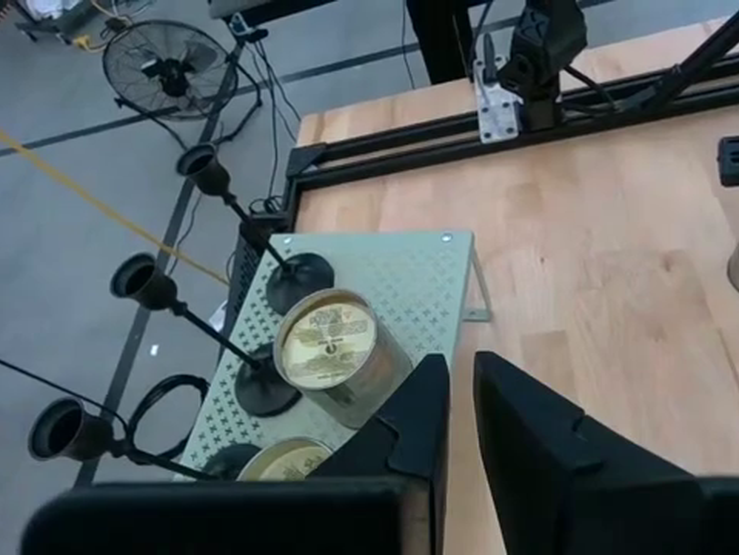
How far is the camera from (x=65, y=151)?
291.0 centimetres

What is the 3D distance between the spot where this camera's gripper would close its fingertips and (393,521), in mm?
75

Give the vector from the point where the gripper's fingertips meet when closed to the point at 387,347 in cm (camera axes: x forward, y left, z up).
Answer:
(23.4, 0.6, -2.8)

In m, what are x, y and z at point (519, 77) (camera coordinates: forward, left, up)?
(0.594, -0.183, 0.243)

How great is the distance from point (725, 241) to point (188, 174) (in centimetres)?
53.3

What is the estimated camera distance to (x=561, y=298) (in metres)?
0.538

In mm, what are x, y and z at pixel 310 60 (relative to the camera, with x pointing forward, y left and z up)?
(2777, 320, 1190)

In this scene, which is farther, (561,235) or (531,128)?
(531,128)

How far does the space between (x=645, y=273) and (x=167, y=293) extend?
1.542ft

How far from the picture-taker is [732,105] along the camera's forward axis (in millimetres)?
601

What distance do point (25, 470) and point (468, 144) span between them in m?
1.837

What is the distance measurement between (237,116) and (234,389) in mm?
2456

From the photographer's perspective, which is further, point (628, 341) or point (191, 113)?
point (191, 113)

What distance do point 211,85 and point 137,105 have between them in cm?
34.8

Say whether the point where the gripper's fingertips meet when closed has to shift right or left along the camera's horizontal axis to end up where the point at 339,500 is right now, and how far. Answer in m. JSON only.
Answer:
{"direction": "left", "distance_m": 0.021}

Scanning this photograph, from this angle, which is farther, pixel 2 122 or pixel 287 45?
pixel 2 122

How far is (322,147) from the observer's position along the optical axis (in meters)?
0.786

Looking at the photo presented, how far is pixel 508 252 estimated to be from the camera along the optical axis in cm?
59.4

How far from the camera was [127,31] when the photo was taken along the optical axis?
2.222 m

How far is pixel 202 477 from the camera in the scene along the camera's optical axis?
365 millimetres

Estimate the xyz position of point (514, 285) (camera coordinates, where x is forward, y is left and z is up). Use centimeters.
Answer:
(56.7, -16.9, -1.0)

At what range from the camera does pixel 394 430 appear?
7.0cm

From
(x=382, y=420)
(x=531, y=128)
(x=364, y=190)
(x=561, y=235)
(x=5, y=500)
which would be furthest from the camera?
(x=5, y=500)

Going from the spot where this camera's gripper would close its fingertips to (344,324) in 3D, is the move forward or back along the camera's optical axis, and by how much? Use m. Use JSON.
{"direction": "forward", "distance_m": 0.238}

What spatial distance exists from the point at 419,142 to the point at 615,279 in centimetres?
35.8

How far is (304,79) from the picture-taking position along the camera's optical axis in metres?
2.694

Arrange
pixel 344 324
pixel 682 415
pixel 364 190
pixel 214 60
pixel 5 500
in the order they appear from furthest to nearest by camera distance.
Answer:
pixel 214 60 → pixel 5 500 → pixel 364 190 → pixel 682 415 → pixel 344 324
